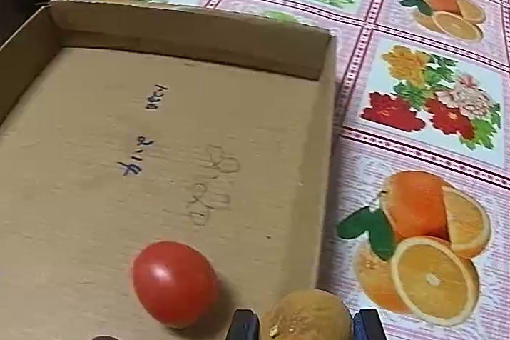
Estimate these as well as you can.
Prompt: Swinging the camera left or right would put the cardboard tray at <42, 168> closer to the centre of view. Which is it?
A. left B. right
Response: A. left

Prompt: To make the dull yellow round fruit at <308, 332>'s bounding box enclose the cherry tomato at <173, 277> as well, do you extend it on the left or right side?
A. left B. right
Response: A. left

